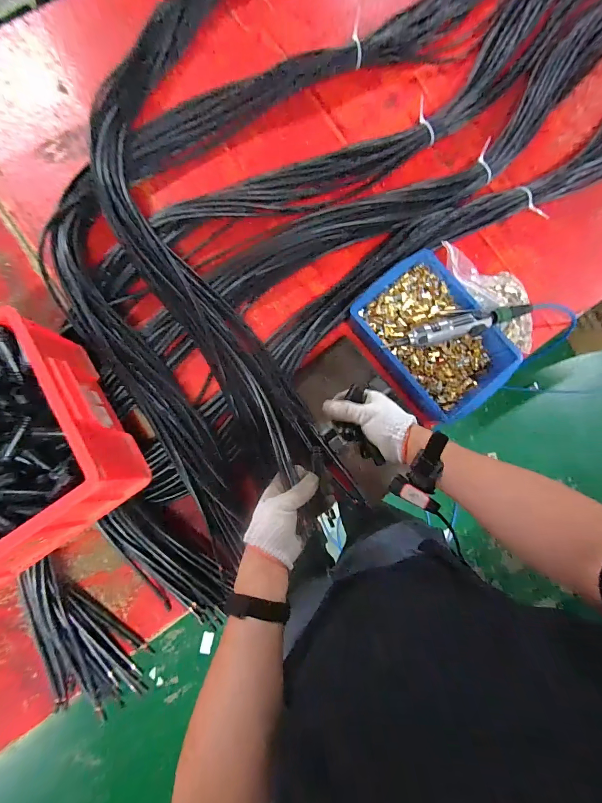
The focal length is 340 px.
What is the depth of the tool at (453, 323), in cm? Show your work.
Edge pixels: (390, 344), (530, 305)
Actual size across the line of sight ≈ 27.5 cm
Size in pixels = √((530 - 390)² + (344 - 305)²) = 145 px
Distance from the camera = focal length × actual size / size in pixels = 340 × 27.5 / 145 = 64.5 cm
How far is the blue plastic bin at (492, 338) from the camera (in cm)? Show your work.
Edge pixels: (379, 277), (487, 400)
Actual size across the line of sight ≈ 32.9 cm
Size in pixels = √((487 - 379)² + (400 - 277)²) = 164 px
Distance from the camera = focal length × actual size / size in pixels = 340 × 32.9 / 164 = 68.2 cm
